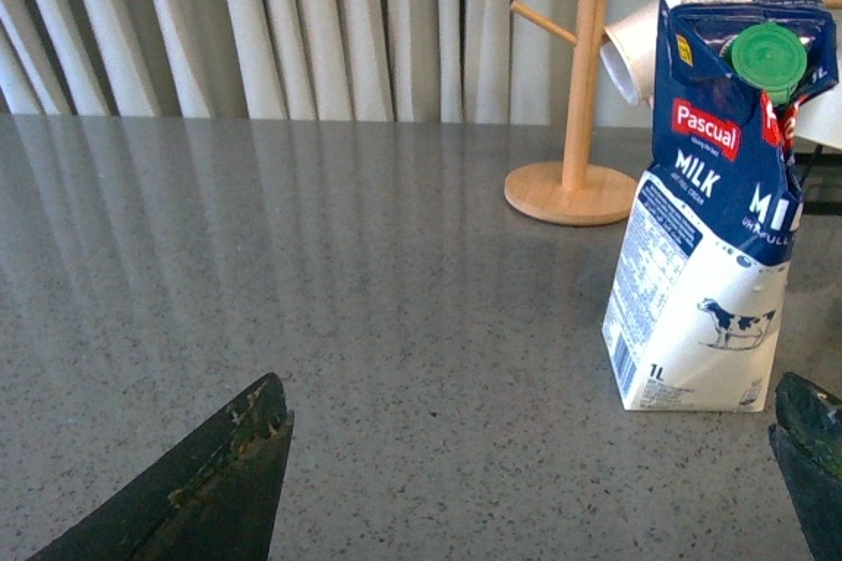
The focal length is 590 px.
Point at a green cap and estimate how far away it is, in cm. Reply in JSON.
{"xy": [766, 53], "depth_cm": 22.8}
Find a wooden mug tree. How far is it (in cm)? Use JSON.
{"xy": [571, 192], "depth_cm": 53.7}
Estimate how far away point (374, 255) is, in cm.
45.4
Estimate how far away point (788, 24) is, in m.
0.236
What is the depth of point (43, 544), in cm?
23.4
